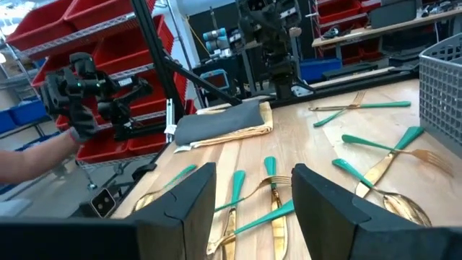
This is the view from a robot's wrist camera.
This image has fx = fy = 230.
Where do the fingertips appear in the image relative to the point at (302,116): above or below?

below

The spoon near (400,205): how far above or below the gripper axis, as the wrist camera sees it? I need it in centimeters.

12.6 centimeters down

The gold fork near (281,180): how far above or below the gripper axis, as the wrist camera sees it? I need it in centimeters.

15.4 centimeters down

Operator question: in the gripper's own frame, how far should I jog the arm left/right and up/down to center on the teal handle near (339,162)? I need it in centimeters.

16.8 centimeters right and 13.1 centimeters down

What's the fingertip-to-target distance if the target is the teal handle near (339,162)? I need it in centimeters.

32.8 centimeters

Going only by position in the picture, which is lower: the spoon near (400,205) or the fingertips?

the spoon near (400,205)

